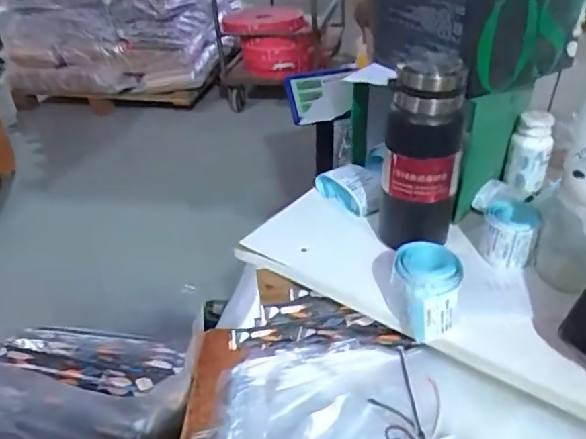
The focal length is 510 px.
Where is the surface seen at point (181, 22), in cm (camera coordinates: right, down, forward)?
(-49.4, -87.0, 223.7)

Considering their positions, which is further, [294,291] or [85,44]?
[85,44]

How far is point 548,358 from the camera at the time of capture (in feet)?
1.589

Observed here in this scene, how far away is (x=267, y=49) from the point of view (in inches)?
94.87

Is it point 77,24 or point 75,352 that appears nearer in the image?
point 75,352

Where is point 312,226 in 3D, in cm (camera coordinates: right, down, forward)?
(2.9, 1.0, 73.3)

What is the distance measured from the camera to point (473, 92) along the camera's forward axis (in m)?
0.512

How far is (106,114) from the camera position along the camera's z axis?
2576 millimetres

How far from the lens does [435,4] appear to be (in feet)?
1.763

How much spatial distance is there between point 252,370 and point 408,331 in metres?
0.202

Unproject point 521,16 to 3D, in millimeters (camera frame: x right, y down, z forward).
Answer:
(234, -209, 520)

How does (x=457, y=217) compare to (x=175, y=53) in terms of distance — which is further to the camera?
(x=175, y=53)

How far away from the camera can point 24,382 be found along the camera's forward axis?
0.554m

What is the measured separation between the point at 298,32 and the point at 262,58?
20.0cm

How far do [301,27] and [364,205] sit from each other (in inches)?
72.02

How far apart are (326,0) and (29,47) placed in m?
1.473

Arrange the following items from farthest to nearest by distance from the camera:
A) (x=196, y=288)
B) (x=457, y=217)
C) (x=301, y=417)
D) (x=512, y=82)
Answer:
(x=196, y=288), (x=457, y=217), (x=512, y=82), (x=301, y=417)

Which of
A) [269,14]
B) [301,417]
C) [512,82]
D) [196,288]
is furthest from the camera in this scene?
[196,288]

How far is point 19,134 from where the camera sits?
2411mm

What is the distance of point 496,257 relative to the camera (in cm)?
55.8

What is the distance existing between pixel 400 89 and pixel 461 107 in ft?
0.204

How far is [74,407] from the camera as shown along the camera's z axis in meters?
0.540

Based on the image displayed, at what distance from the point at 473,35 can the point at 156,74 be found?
2.090 meters
